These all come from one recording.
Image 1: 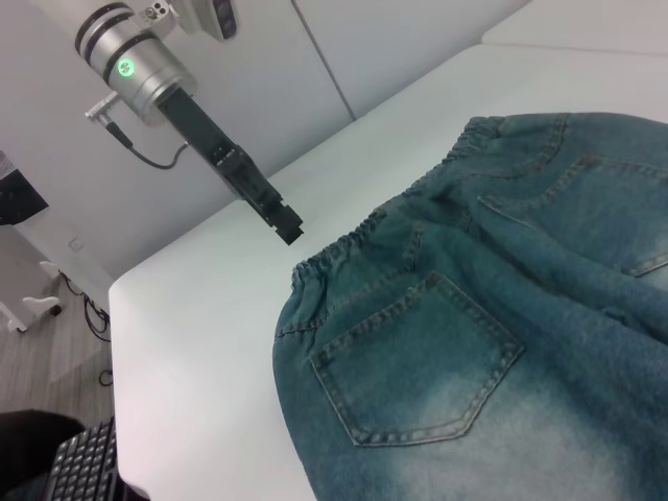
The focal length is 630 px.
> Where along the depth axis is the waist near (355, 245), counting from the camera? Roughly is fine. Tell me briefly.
Roughly 57 cm.
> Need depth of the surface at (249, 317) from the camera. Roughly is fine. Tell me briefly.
It's about 59 cm away.
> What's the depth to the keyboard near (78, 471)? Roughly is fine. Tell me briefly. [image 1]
About 54 cm.
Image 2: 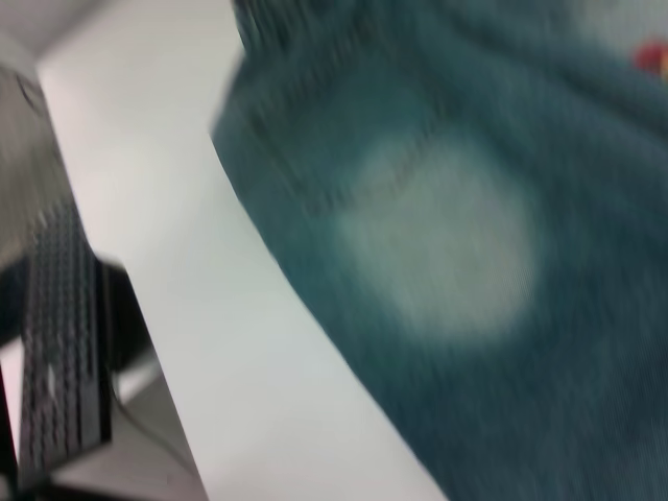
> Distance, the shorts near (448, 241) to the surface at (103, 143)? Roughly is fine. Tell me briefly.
Approximately 40 cm.
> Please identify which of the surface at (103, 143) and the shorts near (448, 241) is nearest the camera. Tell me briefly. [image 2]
The shorts near (448, 241) are closer to the camera.
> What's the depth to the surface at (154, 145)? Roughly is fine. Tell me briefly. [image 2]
About 56 cm from the camera.
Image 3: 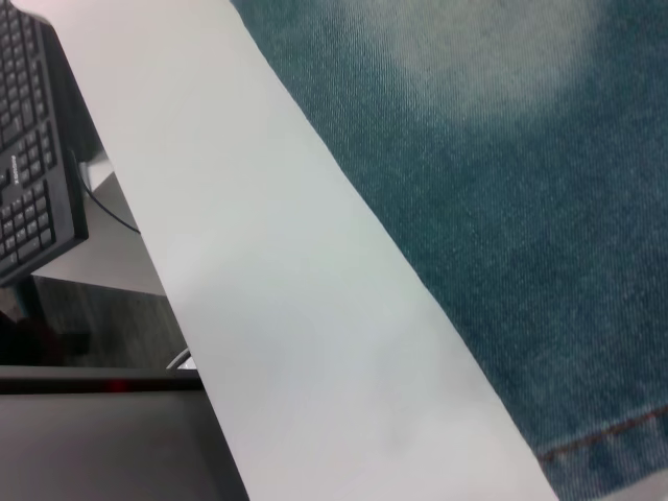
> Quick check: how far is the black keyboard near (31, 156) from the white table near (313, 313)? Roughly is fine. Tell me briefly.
Somewhere around 52 cm.
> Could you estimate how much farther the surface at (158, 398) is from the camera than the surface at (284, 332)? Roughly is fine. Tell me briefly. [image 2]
The surface at (158, 398) is farther by 34 cm.
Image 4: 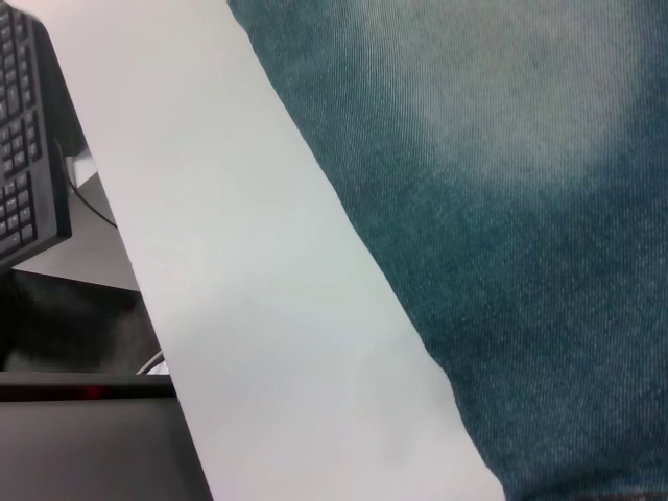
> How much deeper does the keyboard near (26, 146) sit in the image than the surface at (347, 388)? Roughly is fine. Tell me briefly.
It's 39 cm farther away.
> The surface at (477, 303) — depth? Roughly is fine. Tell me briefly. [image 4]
It's 22 cm away.
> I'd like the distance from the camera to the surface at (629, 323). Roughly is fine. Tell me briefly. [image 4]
Maybe 20 cm.
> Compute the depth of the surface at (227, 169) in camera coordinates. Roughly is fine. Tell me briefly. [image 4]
Maybe 29 cm.
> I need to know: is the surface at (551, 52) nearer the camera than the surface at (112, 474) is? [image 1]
no
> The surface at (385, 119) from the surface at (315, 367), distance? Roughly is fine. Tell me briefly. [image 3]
Looks like 11 cm.
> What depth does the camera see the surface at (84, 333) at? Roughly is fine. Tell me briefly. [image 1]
Maybe 289 cm.
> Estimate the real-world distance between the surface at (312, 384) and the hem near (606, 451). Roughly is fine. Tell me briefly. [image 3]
11 cm or so.
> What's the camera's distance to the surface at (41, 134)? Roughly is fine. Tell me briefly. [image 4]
62 cm.
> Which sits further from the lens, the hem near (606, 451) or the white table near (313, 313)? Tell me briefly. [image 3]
I think the white table.
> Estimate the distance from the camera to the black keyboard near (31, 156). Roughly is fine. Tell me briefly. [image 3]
About 67 cm from the camera.
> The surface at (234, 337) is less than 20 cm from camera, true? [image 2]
no
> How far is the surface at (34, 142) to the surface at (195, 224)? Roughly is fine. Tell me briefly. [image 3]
Around 45 cm, point to point.
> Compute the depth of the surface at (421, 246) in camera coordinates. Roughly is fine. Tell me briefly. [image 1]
The depth is 52 cm.
